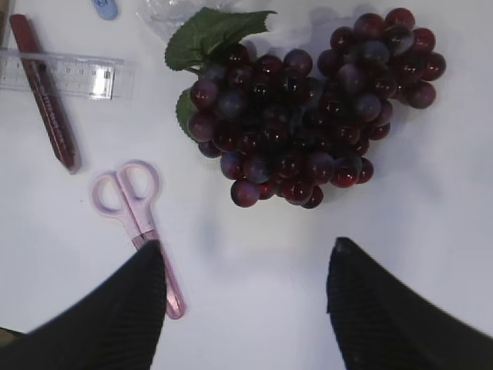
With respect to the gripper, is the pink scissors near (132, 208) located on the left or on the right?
Left, that's it.

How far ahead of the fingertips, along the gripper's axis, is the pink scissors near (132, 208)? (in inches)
5.9 inches or so.

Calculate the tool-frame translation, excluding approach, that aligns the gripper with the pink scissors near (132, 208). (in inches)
The gripper should go 3.2 inches left and 2.8 inches down.

